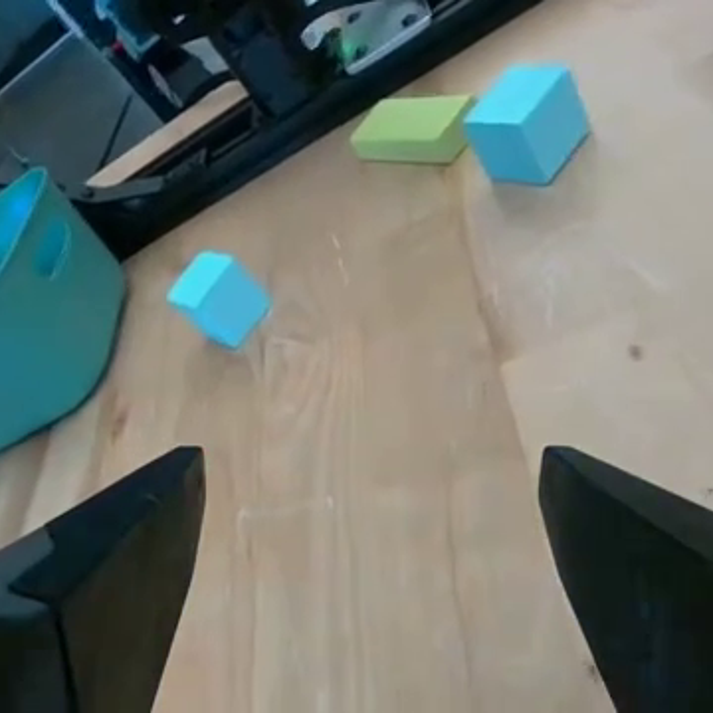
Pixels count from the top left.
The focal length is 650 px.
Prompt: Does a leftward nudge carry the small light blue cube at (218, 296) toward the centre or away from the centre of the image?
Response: away from the centre

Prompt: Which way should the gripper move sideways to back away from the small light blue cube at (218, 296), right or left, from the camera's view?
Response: right

